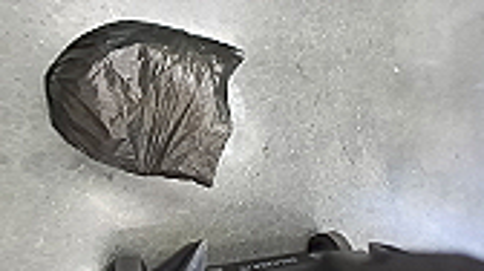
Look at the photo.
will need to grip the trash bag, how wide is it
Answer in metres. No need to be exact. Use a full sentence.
The trash bag measures 0.30 m across.

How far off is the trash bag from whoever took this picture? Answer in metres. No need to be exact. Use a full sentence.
The trash bag appears at a camera distance of 0.43 m.

